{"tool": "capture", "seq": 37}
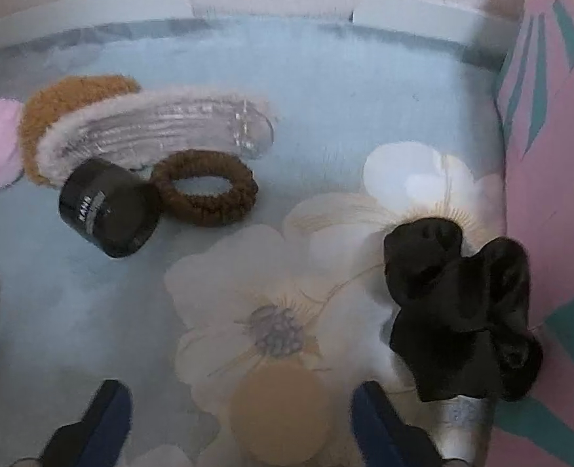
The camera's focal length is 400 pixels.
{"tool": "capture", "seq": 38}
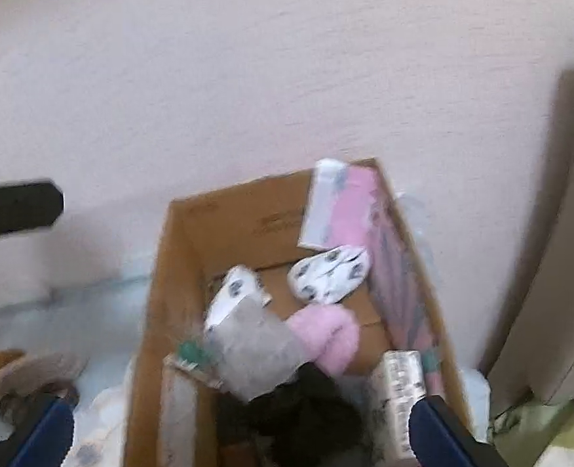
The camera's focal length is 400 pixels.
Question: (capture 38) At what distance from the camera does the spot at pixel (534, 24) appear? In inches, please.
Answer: 10.5 inches

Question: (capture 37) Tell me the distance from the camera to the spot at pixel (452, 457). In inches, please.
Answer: 4.9 inches

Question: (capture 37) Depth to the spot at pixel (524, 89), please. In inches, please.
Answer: 6.4 inches

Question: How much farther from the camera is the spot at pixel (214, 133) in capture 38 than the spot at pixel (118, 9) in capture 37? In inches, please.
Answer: 3.5 inches

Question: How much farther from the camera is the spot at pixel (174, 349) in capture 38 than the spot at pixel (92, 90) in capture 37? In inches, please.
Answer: 2.6 inches

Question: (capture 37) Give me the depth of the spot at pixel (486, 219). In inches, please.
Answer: 6.8 inches

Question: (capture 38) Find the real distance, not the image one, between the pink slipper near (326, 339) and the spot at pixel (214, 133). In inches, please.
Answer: 7.1 inches

